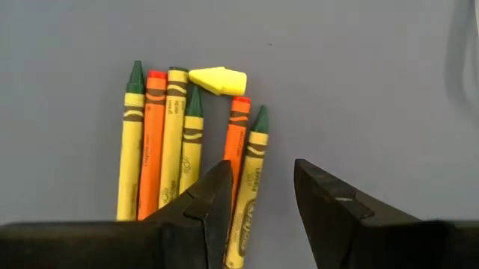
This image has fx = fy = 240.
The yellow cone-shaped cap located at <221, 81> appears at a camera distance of 0.11 m.
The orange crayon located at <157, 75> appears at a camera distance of 0.10 m.
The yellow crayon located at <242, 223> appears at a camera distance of 0.11 m.
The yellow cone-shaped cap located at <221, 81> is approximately 0.01 m in width.
